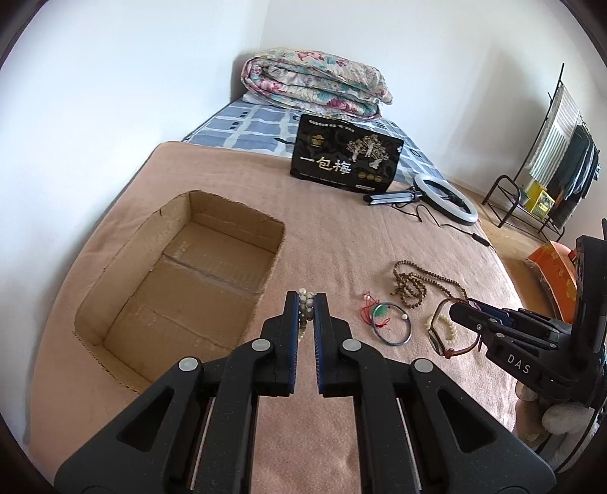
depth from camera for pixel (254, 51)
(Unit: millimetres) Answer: Pixel (254, 51) sits about 1020 mm away.
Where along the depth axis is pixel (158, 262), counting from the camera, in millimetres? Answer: 277 mm or so.
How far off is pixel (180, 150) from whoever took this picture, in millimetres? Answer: Looks like 478 mm.
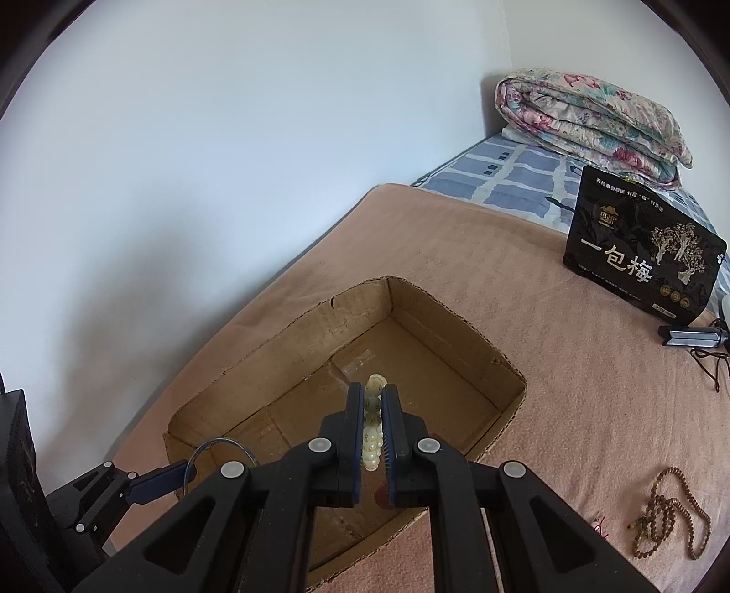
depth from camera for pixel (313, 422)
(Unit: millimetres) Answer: Pixel (313, 422) sits about 235 mm away.
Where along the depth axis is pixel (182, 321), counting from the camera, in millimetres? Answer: 303 mm or so.
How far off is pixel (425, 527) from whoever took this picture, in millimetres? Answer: Looks like 166 mm.
